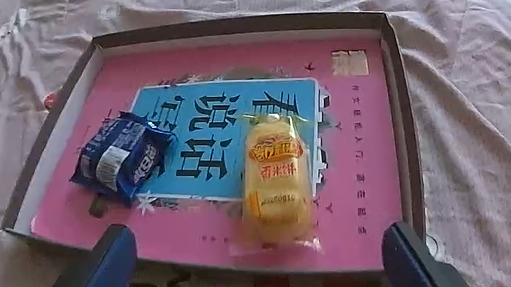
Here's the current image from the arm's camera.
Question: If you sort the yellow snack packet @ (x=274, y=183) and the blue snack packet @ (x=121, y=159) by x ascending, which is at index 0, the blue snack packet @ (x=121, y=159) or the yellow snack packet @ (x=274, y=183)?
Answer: the blue snack packet

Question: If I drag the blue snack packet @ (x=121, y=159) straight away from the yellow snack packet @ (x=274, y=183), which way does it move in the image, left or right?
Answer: left

